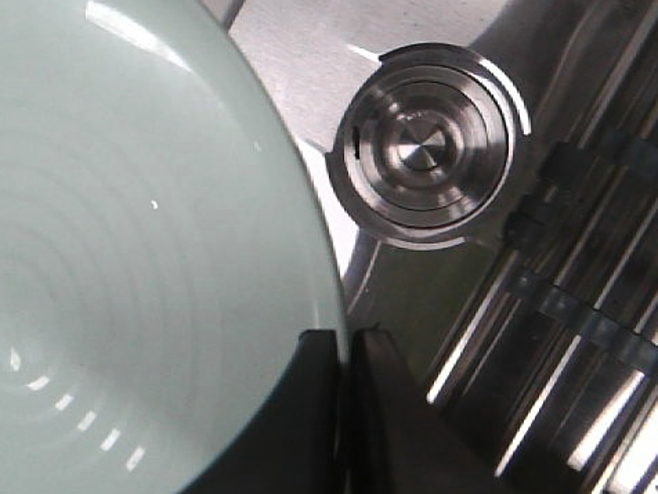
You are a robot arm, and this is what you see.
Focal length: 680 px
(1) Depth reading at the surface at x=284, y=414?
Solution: 8.8 cm
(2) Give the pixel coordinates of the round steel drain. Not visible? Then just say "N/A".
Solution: x=425, y=148
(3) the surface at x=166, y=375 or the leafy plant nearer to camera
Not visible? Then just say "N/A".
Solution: N/A
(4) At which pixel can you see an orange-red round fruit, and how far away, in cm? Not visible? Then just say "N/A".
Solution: N/A
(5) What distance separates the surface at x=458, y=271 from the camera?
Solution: 42.4 cm
